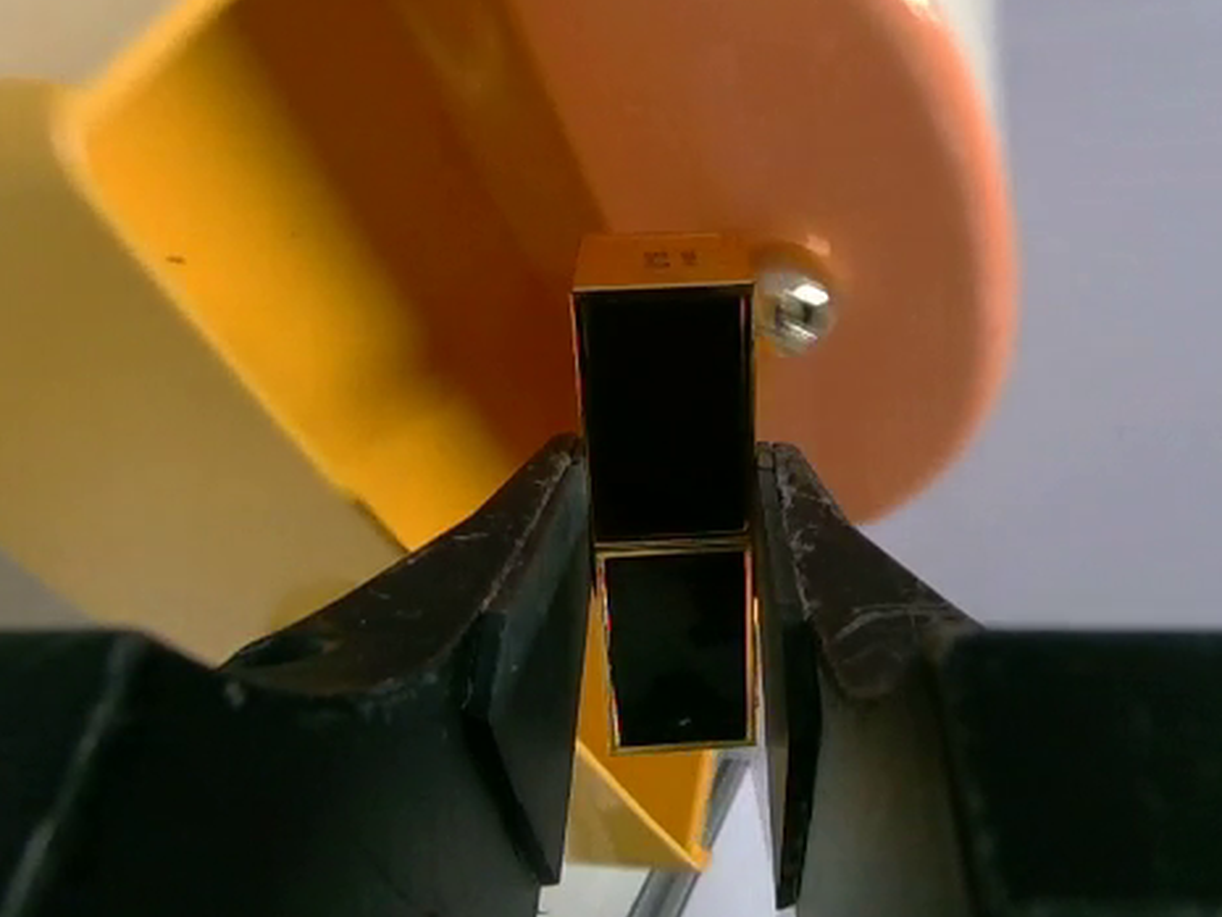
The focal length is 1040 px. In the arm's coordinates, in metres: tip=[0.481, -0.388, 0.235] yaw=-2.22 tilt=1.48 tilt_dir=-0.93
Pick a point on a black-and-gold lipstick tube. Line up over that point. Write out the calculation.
Black-and-gold lipstick tube: pixel (663, 455)
Going straight down, the gripper lands at: (676, 462)
Gap right in the picture ≈ -0.007 m
Gap up in the picture ≈ -0.001 m
Picture right, in the arm's axes = (cos(yaw), sin(yaw)) = (cos(-2.22), sin(-2.22)) = (-0.605, -0.797)
Picture up, in the arm's axes = (-sin(yaw), cos(yaw)) = (0.797, -0.605)
Move = gap right · picture right + gap up · picture up = -0.007 · (-0.605, -0.797) + (-0.001) · (0.797, -0.605) = (0.003, 0.006) m
Goal = tip + move = (0.481, -0.388) + (0.003, 0.006) = (0.484, -0.382) m
Distance to move = √(0.003² + 0.006²) = 0.007 m
Lined up to begin with (within 0.02 m)? 0.007 < 0.02, so yes
